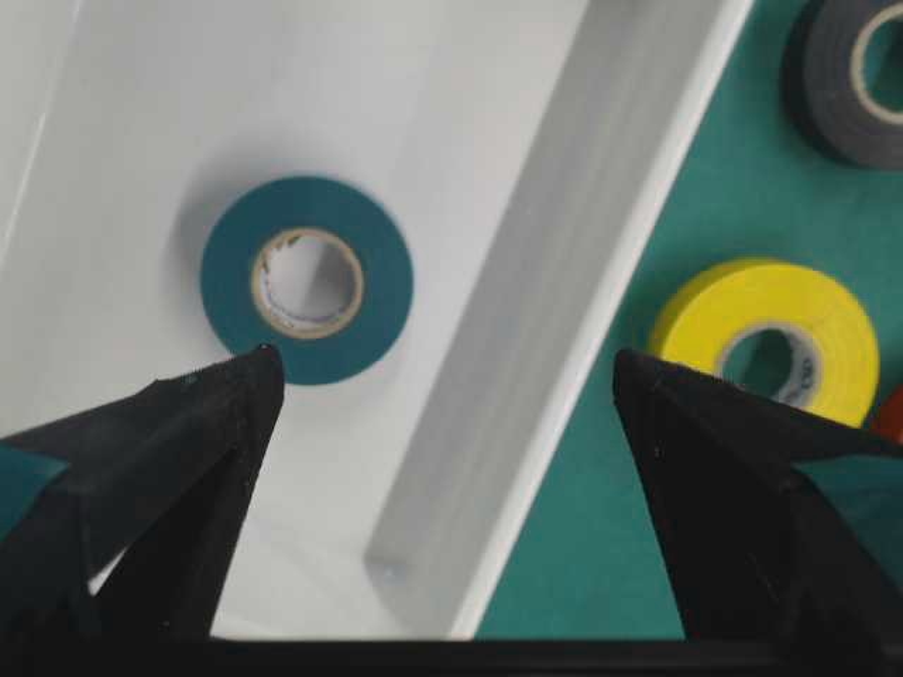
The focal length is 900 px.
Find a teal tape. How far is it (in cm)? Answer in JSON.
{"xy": [377, 291], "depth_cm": 29.8}
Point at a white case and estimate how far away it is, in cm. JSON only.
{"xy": [565, 353], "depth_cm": 29.2}
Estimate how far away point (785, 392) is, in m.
0.317
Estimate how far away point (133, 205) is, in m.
0.305
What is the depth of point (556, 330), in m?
0.300
